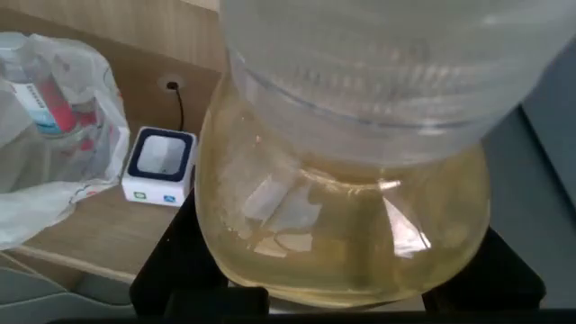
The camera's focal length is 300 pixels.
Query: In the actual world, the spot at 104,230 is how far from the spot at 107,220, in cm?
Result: 1.7 centimeters
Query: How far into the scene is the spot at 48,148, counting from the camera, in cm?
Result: 51.6 centimeters
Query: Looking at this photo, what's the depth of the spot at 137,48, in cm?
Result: 73.2 centimeters
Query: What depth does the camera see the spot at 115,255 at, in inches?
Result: 17.5 inches
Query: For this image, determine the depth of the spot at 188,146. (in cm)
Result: 50.7 centimeters
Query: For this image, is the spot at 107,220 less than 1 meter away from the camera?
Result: Yes
